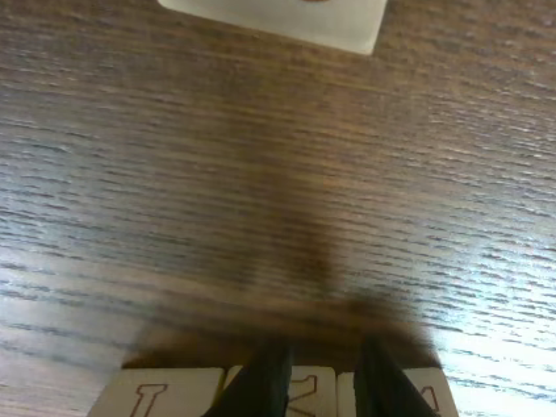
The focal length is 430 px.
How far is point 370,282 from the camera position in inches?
4.18

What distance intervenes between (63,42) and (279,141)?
1.92 inches

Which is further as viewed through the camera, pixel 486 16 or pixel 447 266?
pixel 447 266

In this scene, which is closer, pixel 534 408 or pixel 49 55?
pixel 49 55

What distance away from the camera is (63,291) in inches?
4.61

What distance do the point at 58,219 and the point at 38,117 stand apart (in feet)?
0.08

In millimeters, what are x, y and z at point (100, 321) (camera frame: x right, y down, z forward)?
(-47, 30, 120)

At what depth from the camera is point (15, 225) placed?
4.37 inches

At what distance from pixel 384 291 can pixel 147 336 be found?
2.56 inches

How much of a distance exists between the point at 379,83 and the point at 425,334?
6.7 cm

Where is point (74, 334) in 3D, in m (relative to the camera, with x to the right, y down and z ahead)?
(-0.055, 0.034, 0.123)

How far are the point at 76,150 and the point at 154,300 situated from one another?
0.04m

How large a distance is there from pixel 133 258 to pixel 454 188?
8.0cm

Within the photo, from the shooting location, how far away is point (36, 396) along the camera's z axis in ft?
0.44

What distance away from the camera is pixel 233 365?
121mm

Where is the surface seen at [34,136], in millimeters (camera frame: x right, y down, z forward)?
(-54, -16, 101)

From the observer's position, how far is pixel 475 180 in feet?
0.30

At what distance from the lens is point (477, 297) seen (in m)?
0.10

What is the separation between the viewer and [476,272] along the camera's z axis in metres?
0.10

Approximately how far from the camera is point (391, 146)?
0.303 ft
